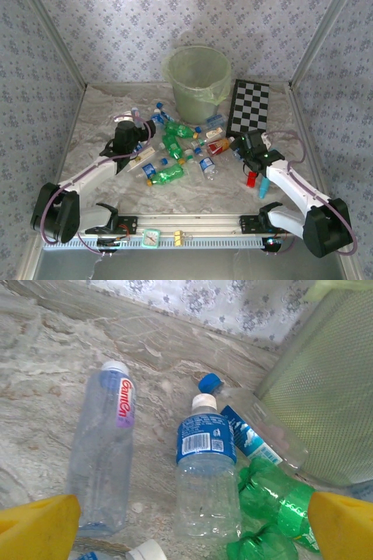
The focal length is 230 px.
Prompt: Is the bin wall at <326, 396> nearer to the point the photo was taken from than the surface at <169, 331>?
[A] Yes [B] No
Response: [A] Yes

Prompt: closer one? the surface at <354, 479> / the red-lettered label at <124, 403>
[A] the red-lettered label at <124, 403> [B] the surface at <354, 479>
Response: [A] the red-lettered label at <124, 403>

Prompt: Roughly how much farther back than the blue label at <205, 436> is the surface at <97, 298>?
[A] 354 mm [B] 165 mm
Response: [B] 165 mm

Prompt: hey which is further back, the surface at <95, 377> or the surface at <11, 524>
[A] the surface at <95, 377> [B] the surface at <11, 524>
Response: [A] the surface at <95, 377>

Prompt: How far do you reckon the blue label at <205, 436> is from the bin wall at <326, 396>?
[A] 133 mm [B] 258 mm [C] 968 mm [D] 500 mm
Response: [A] 133 mm

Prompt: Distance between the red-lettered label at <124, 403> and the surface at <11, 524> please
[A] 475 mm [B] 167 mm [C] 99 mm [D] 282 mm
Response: [B] 167 mm

